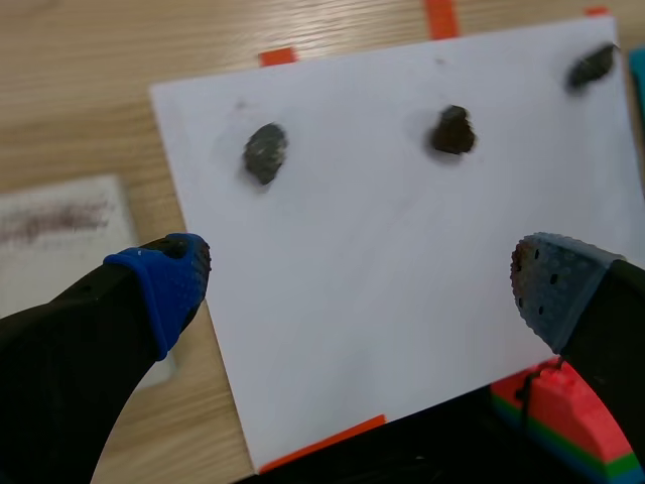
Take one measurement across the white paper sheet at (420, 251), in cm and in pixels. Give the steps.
True size ≈ 20.7 cm
Edges: (381, 51), (450, 398)
Size in the image = √((450 - 381)² + (398 - 51)²) = 354 px
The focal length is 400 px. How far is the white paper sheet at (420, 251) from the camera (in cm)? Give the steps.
Depth = focal length · true size / size in the image = 400 · 20.7 / 354 = 23.4 cm
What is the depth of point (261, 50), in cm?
20.7
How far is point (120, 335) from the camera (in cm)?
8.0
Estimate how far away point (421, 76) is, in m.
0.229
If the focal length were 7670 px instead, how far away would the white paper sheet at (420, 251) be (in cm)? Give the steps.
Depth = focal length · true size / size in the image = 7670 · 20.7 / 354 = 448.5 cm
